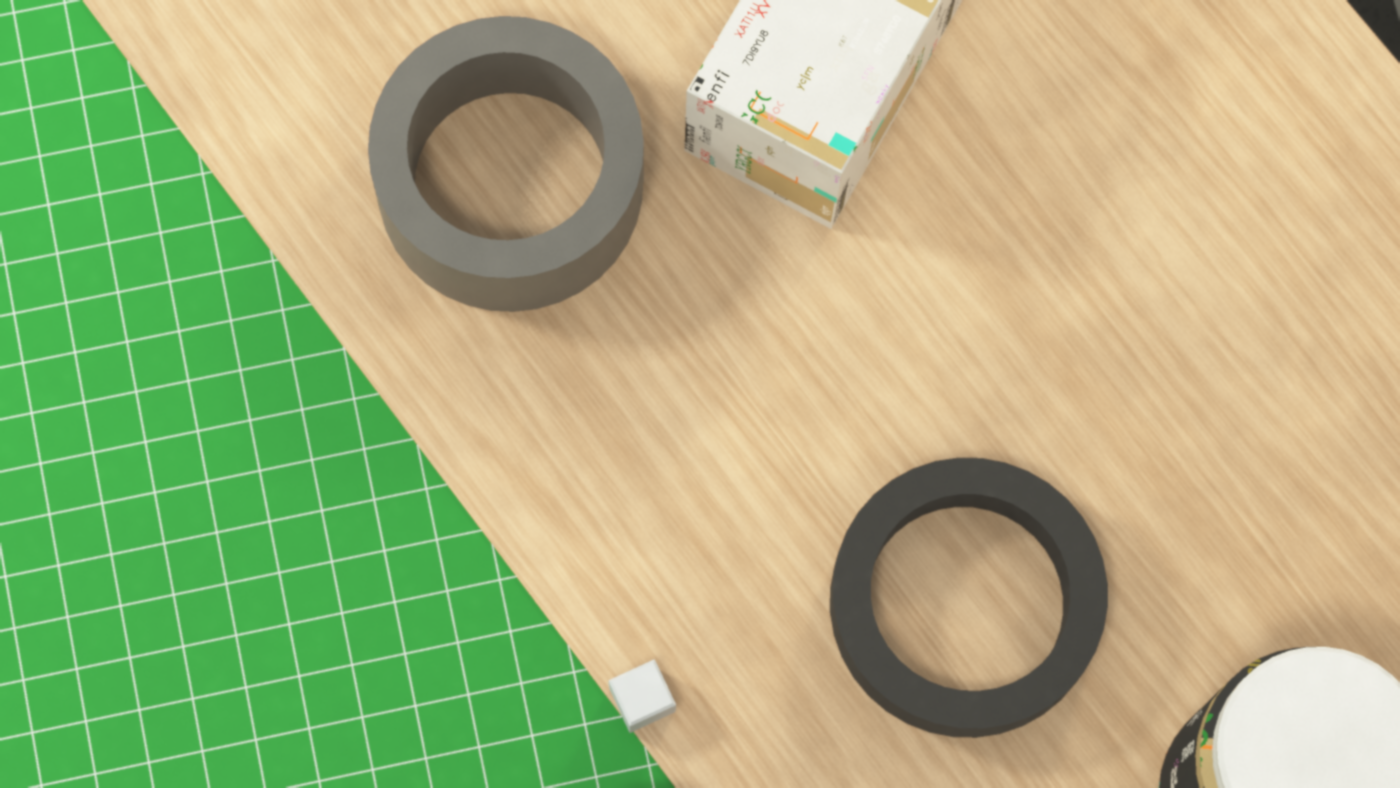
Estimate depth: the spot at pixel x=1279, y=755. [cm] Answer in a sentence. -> The spot at pixel x=1279, y=755 sits 118 centimeters from the camera.
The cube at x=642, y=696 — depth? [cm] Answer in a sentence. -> Seen from the camera, the cube at x=642, y=696 lies at a depth of 129 centimeters.
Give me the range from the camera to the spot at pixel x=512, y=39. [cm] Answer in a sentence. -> The distance between the camera and the spot at pixel x=512, y=39 comes out to 132 centimeters.
